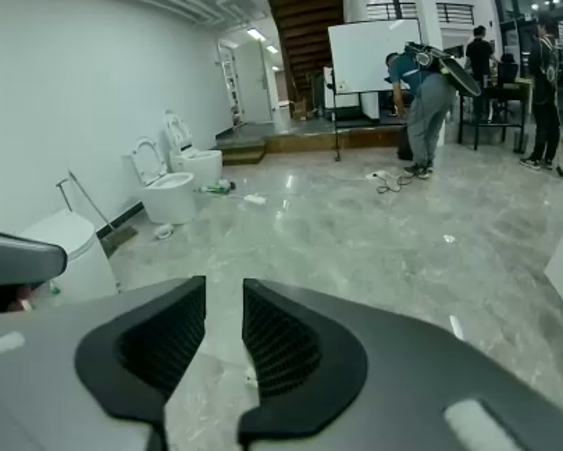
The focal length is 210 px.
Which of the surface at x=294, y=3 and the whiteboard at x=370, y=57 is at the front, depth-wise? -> whiteboard at x=370, y=57
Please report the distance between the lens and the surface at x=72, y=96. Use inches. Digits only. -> 37.6
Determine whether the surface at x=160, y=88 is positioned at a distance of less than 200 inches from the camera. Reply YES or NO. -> YES
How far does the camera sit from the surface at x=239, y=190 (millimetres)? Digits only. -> 2194
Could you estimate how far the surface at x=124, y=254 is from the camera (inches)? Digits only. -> 54.1
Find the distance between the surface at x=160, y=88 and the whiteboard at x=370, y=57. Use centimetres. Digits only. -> 265.1
